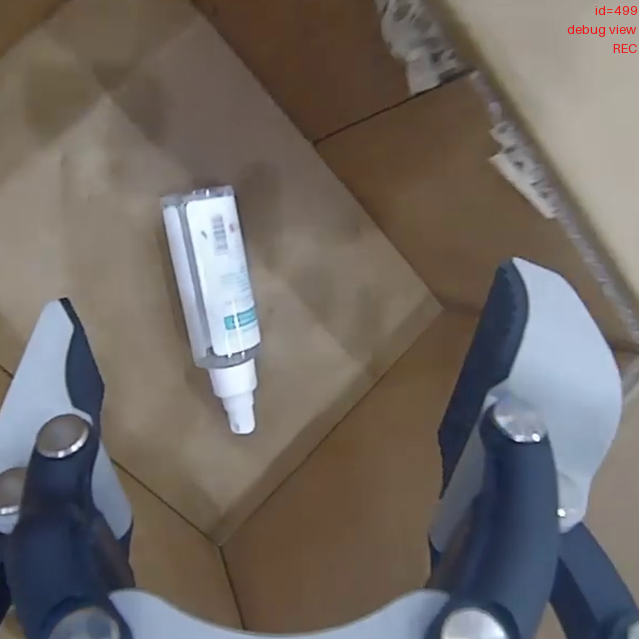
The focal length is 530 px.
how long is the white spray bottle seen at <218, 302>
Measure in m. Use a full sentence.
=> The object referred to as the white spray bottle seen at <218, 302> is roughly 0.140 m long.
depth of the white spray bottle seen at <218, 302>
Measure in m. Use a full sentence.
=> Relative to the camera, the white spray bottle seen at <218, 302> sits at a depth of 0.280 m.
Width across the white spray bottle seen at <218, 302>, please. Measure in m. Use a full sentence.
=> For the white spray bottle seen at <218, 302>, the width is 0.039 m.
